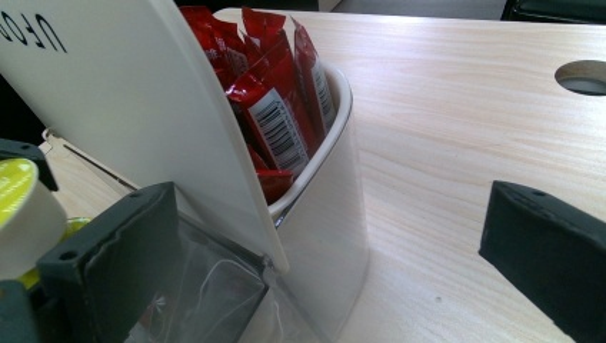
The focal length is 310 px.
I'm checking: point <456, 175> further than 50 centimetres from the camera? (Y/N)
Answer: N
